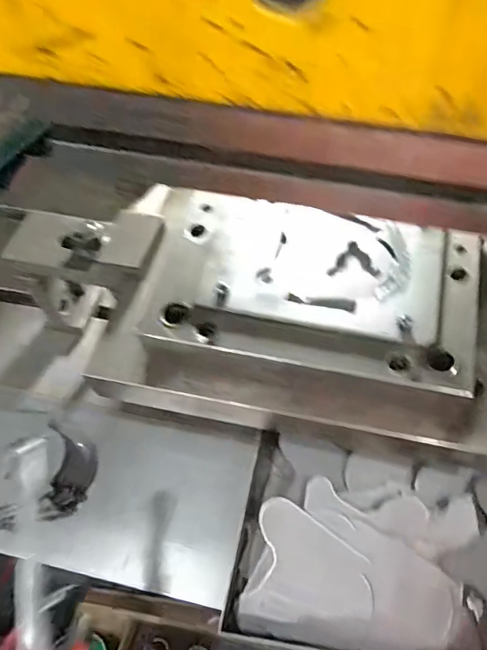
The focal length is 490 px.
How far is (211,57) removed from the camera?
15.4 cm

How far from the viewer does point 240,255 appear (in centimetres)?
53.1

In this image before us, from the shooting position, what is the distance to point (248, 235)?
0.549 m

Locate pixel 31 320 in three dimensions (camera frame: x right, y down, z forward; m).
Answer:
(-0.304, -0.001, 0.759)

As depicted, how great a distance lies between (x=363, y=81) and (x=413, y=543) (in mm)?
468

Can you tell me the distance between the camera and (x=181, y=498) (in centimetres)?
63.4

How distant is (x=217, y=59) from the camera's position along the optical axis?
154mm

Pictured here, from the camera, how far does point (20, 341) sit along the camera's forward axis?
0.748 metres

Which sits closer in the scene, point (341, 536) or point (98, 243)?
point (341, 536)

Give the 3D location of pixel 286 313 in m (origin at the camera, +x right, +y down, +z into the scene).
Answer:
(0.044, -0.009, 0.492)

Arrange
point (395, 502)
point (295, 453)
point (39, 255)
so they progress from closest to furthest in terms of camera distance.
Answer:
point (395, 502) → point (295, 453) → point (39, 255)

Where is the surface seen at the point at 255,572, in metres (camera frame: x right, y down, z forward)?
(0.013, 0.269, 0.502)

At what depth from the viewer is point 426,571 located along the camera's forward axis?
0.464 metres

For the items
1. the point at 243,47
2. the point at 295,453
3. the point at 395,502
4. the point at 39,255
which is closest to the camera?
the point at 243,47

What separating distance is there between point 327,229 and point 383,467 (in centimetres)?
27.6

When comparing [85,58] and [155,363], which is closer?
[85,58]

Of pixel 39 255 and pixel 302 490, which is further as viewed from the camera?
pixel 39 255

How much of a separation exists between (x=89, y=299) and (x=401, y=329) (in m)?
0.483

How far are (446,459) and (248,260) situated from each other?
0.313 meters

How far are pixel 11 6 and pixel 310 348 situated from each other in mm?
360

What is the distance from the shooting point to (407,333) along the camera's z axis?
459mm

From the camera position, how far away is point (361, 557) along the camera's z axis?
0.487 meters

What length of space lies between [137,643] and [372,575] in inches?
11.79
